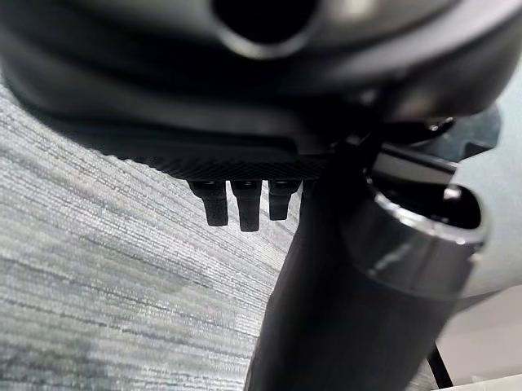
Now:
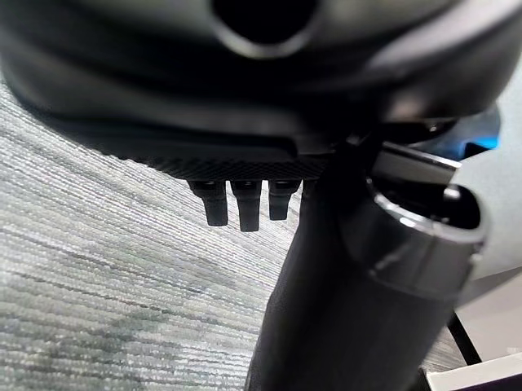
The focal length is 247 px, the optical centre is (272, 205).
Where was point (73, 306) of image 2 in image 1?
[25, 325]
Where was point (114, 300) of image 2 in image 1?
[70, 319]
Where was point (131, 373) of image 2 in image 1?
out of view
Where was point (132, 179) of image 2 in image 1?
[105, 186]
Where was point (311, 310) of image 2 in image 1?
on the gripper
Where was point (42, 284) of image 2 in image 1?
out of view
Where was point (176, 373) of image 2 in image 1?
out of view
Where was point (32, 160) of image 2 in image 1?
out of view
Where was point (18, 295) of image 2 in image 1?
out of view
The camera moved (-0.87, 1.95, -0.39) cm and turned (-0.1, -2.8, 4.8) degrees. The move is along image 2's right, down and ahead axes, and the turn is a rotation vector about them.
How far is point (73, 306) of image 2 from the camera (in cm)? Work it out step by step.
In image 1: (25, 325)
Lens distortion: small
With the camera's turn undone = (25, 325) rotated by (0.1, 2.8, -4.8) degrees = (58, 338)
Shift in y = 338 - 306 = 32 px
Pixels from centre = 338 - 205 = 133 px
Depth = (focal length * move down - pixels from centre * move ahead) / shift = (247 * 1.95 - 133 * (-0.39)) / 32 = (481.65 - (-51.87)) / 32 = 533.52 / 32 = 16.7 cm
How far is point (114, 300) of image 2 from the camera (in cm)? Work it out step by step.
In image 1: (70, 319)
Lens distortion: small
With the camera's turn undone = (70, 319) rotated by (0.1, 2.8, -4.8) degrees = (99, 330)
Shift in y = 330 - 300 = 30 px
Pixels from centre = 330 - 205 = 125 px
Depth = (focal length * move down - pixels from centre * move ahead) / shift = (247 * 1.95 - 125 * (-0.39)) / 30 = (481.65 - (-48.75)) / 30 = 530.4 / 30 = 17.7 cm
